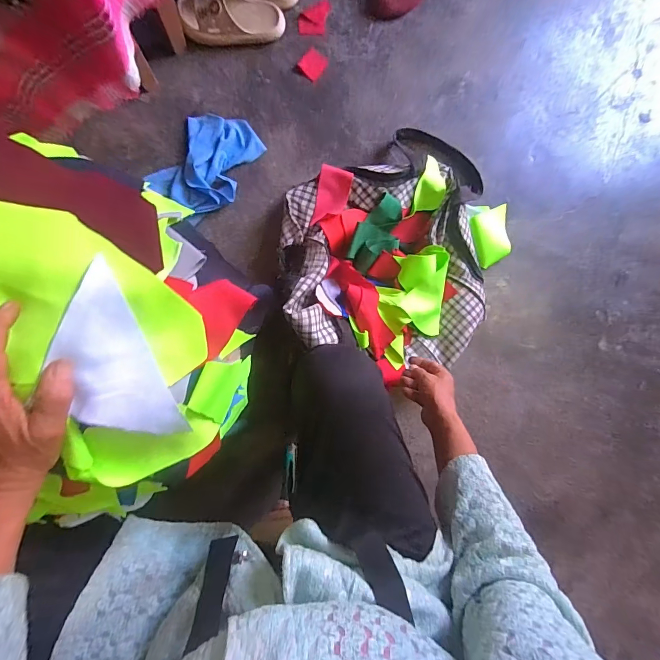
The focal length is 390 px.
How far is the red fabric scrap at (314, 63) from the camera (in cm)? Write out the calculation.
Opposite edges: (321, 52), (303, 76)
Real span ~ 6.3 cm
Apparent span = sqrt((321 - 303)**2 + (76 - 52)**2) = 30 px
Depth = focal length * real span / apparent span = 390 * 6.3 / 30 = 81.9 cm
